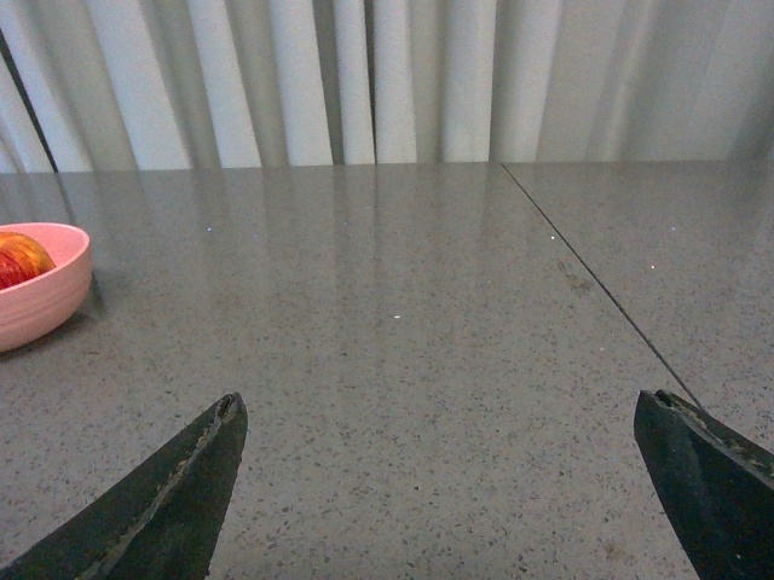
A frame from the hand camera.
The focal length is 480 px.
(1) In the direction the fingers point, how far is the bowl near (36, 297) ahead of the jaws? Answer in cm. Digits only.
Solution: 17.8
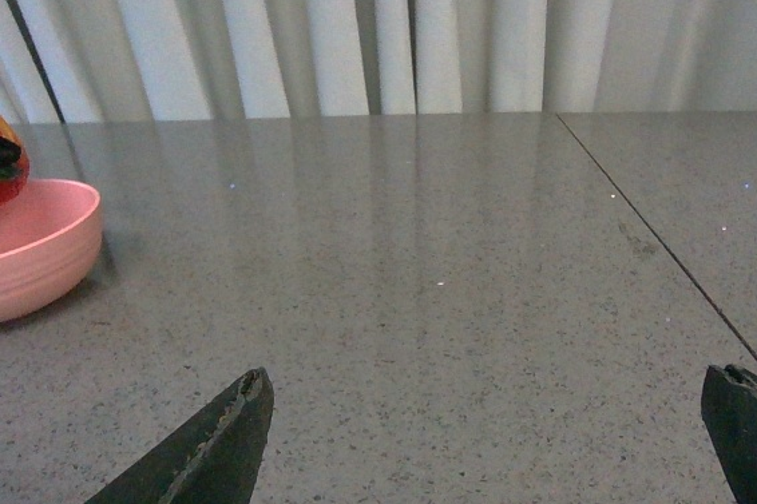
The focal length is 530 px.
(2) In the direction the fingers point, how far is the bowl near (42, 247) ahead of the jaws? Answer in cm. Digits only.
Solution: 17.9
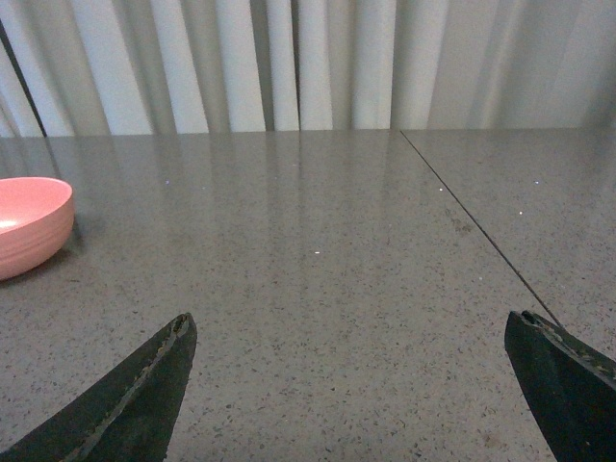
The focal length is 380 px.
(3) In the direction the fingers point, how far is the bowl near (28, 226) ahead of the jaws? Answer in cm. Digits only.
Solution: 17.8
